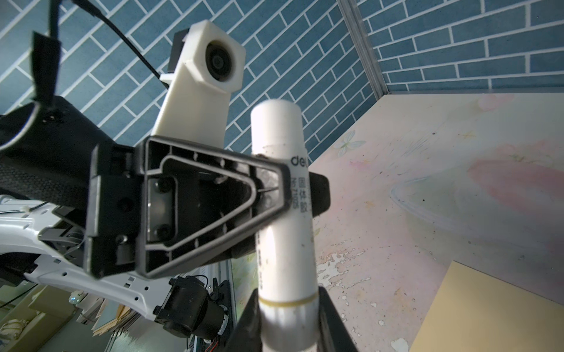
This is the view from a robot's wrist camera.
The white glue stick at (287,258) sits 0.074m from the camera.
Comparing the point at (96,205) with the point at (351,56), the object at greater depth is the point at (351,56).
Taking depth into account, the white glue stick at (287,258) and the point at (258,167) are 0.034m apart.
